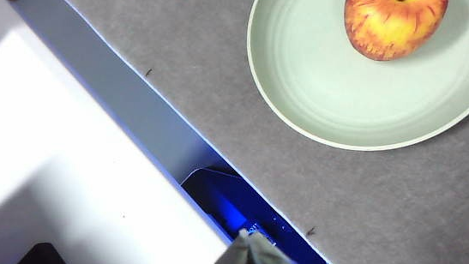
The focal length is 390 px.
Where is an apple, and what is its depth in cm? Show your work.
Position in the image: (396, 3)
Endpoints: (345, 12), (444, 12)
Span in pixels = 444 − 345 = 99 px
True span ≈ 6.5 cm
Depth = focal length × true span ÷ span in pixels = 390 × 6.5 ÷ 99 = 25.6 cm
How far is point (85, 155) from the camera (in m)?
0.38
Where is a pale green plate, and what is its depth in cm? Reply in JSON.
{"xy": [349, 101], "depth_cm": 32.0}
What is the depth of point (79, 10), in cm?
40.7
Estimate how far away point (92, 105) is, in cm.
38.9
